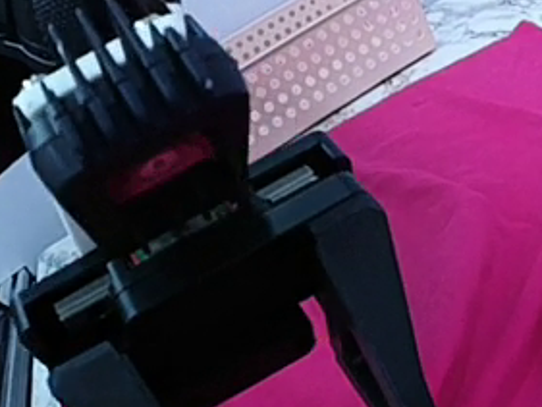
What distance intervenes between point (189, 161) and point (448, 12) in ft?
2.213

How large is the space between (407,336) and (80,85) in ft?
0.323

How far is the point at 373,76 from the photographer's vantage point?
1.977 ft

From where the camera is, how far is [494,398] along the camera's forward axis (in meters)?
0.221

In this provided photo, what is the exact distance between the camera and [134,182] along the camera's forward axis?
0.108 m

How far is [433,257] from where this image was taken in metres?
0.295

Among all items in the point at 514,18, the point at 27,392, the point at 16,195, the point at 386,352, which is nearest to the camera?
the point at 386,352

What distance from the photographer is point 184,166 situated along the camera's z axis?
115 mm

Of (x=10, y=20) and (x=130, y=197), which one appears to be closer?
(x=130, y=197)

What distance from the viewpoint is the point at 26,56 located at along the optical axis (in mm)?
214

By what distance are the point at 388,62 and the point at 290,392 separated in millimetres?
399

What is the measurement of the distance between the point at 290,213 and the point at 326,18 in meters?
0.437

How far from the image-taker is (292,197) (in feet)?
0.569

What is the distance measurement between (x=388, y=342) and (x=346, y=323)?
0.045 feet

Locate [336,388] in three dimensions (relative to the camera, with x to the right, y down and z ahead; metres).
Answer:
(0.029, 0.079, 0.276)

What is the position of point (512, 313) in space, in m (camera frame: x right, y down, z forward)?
(0.098, 0.042, 0.251)

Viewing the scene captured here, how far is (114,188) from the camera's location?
105 millimetres

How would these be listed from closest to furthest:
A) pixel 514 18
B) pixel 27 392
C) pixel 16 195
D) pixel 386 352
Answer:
pixel 386 352 < pixel 27 392 < pixel 514 18 < pixel 16 195

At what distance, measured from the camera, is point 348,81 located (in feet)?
1.958

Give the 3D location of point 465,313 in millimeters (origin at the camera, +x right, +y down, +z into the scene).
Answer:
(78, 42, 253)

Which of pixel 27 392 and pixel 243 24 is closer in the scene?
pixel 27 392

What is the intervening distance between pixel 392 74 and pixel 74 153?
547 millimetres

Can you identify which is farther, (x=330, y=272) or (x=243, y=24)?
(x=243, y=24)
